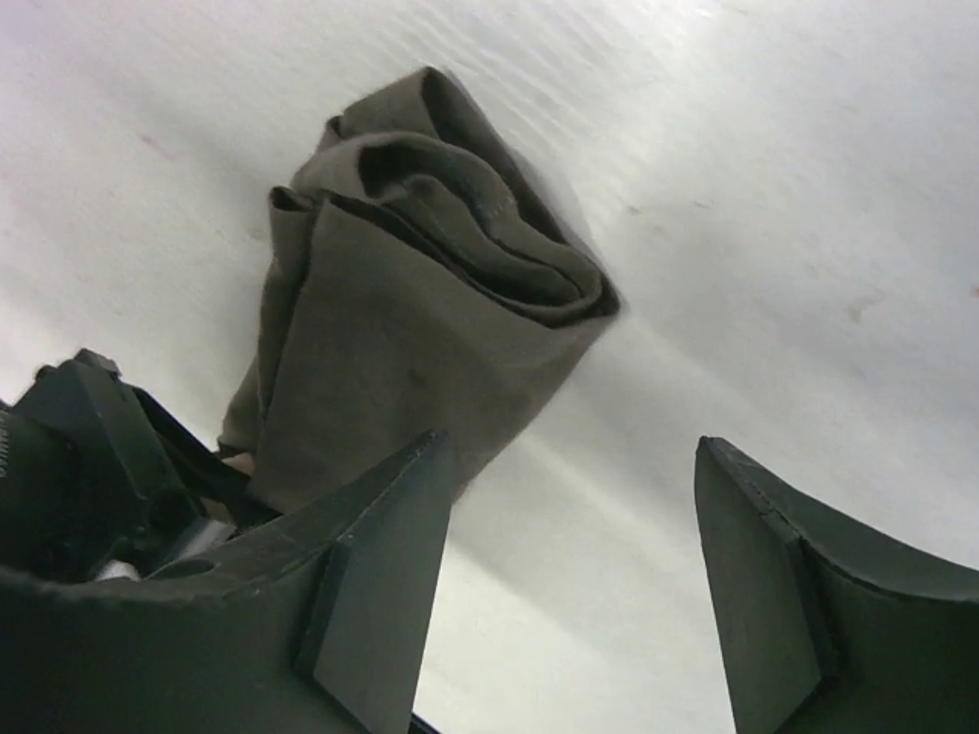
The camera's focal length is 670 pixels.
### Fingertips to the cloth at (438, 306), what's the distance? Measure in inches. Reply in plain English.
roughly 2.8 inches

